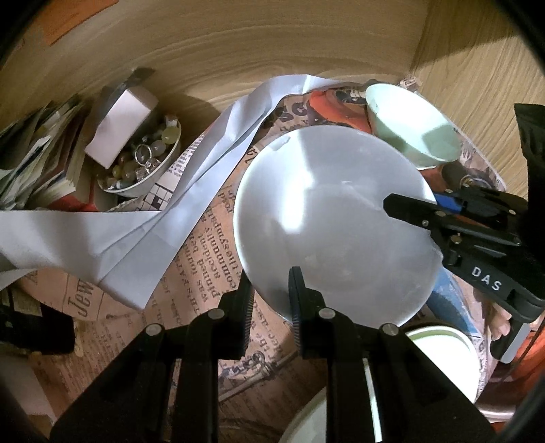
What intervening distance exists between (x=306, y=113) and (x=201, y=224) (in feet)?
0.64

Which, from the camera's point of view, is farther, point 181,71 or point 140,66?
point 181,71

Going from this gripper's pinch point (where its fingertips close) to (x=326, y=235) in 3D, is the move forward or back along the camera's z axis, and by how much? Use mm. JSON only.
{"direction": "forward", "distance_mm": 27}

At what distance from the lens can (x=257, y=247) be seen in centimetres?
11.9

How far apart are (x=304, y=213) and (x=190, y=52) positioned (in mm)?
203

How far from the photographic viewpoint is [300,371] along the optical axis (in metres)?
0.12

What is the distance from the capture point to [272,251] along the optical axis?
13.3 centimetres

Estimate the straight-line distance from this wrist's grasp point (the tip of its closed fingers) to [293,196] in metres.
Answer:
0.06

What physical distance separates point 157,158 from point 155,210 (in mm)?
47

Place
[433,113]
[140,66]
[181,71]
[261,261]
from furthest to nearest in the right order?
1. [433,113]
2. [181,71]
3. [140,66]
4. [261,261]

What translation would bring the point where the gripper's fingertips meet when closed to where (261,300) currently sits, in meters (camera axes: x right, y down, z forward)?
(-0.008, 0.026, 0.018)

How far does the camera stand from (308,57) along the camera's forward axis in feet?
0.69

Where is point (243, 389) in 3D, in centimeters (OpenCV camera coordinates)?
(-2.1, 12.5, 11.6)

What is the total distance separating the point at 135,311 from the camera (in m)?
0.14

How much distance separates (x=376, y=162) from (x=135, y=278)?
222 millimetres

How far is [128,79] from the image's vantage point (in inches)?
4.72

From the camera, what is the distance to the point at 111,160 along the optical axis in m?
0.14

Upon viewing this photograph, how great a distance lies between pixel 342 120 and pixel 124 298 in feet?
1.04

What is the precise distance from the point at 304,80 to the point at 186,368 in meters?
0.31

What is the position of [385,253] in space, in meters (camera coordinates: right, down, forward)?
(0.087, 0.026, 0.142)

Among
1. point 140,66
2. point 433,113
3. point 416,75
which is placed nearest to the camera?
point 140,66

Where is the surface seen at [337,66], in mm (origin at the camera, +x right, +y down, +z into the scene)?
(96, -222, 233)

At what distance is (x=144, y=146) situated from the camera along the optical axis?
0.16 metres

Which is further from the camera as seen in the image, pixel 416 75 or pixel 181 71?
pixel 416 75

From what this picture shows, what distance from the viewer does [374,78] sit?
0.26 meters

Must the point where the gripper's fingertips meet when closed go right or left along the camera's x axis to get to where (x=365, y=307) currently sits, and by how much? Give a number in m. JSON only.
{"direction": "right", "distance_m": 0.063}
